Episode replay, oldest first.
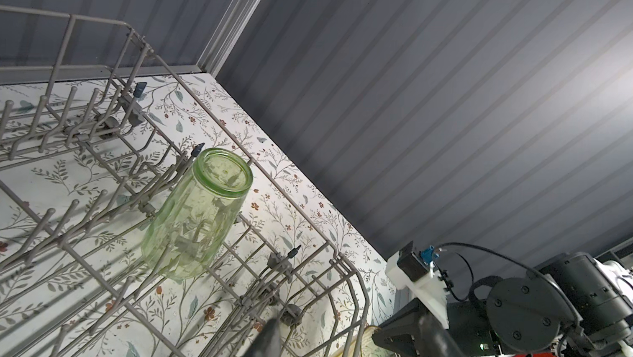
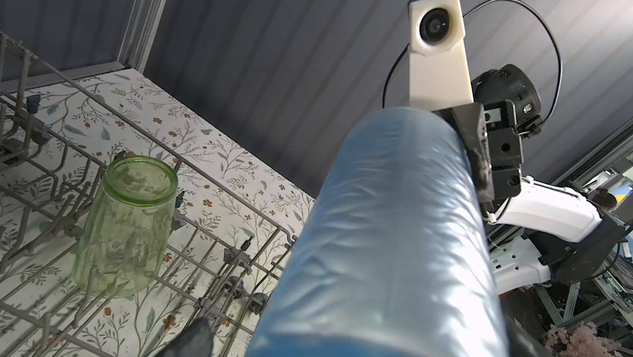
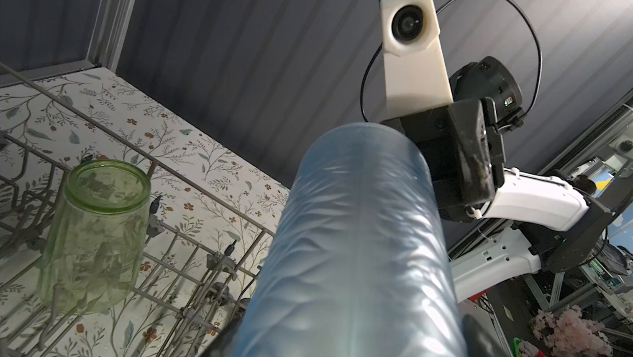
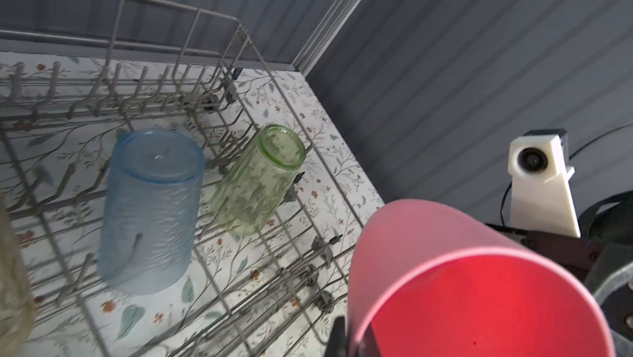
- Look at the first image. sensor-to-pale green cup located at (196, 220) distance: 11.4 inches.
